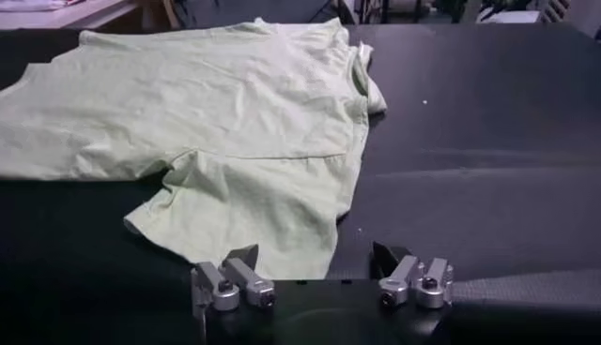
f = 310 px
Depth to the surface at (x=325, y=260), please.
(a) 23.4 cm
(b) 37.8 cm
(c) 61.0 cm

(a)

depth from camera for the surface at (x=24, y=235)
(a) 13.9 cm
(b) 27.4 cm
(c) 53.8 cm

(b)

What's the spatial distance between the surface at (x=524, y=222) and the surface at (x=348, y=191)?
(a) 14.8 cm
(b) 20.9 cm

(a)

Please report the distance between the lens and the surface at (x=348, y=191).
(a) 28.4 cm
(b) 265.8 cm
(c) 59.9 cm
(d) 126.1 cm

(a)

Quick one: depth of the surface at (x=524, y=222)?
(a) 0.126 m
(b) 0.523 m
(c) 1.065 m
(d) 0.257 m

(d)

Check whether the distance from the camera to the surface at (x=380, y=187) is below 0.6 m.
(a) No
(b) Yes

(b)

